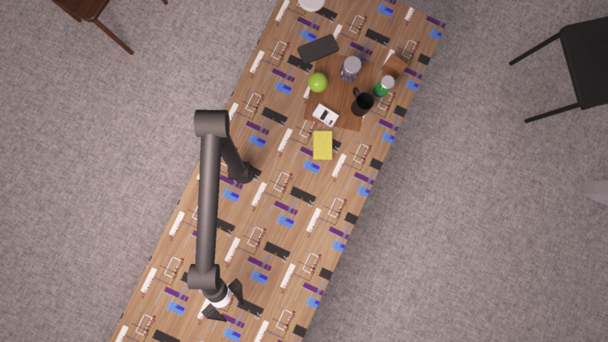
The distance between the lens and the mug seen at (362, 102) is 1.44 meters.
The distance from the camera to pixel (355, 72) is 1.34 meters.
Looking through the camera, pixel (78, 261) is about 2.13 meters away.
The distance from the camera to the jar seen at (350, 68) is 1.34 meters.
